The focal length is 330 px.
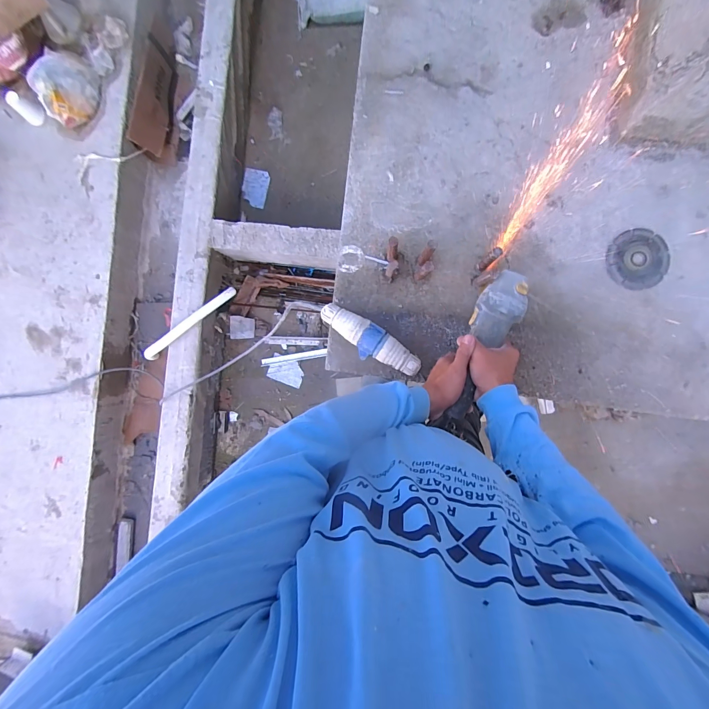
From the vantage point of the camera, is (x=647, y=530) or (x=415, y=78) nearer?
(x=415, y=78)

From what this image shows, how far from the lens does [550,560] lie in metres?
0.26

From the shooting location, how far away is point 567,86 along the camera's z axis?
0.57 m

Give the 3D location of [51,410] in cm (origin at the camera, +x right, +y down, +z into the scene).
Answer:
(-117.4, 21.6, 128.9)

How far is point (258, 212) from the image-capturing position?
1371mm

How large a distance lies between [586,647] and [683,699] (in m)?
0.04

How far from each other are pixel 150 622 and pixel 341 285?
0.55 m

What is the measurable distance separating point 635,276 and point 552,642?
0.62m

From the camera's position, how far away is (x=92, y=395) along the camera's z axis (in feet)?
4.24

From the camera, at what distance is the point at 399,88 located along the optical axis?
0.60 metres

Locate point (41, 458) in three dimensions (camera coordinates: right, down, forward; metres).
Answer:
(-1.210, 0.403, 1.287)

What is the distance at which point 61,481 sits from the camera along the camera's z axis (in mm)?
1272

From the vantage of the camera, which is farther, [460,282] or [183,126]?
[183,126]

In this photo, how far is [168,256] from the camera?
1.43m

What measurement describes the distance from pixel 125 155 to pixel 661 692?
177.6cm

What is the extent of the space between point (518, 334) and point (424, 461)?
394mm

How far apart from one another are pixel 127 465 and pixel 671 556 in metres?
2.21

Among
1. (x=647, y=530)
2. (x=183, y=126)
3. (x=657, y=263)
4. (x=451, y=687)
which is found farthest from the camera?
(x=183, y=126)

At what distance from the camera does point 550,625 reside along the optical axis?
0.626 feet

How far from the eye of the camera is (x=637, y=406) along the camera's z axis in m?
0.59

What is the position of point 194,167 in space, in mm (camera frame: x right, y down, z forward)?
(-562, -658, 1173)

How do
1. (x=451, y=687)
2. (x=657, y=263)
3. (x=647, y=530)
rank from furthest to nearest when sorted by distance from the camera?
(x=647, y=530)
(x=657, y=263)
(x=451, y=687)

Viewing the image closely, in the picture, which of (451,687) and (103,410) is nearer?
(451,687)
